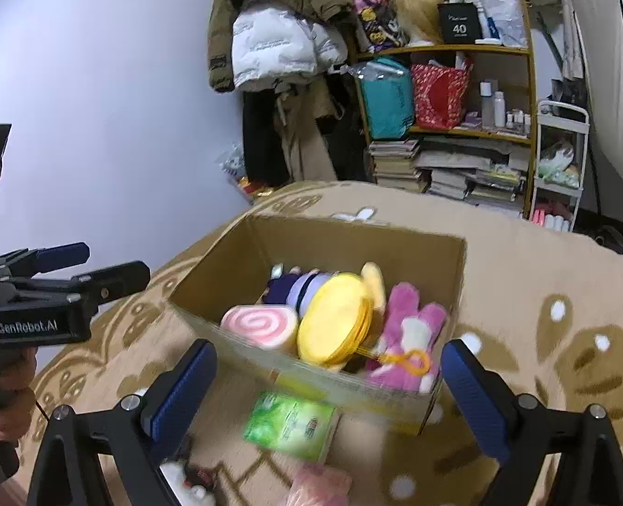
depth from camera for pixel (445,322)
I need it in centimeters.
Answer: 26.0 cm
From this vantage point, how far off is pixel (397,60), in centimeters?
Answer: 86.4 cm
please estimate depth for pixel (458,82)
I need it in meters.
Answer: 0.771 m
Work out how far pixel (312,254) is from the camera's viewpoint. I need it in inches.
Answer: 12.7 in
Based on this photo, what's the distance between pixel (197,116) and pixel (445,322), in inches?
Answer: 51.4 in
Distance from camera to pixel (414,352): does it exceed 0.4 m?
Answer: no
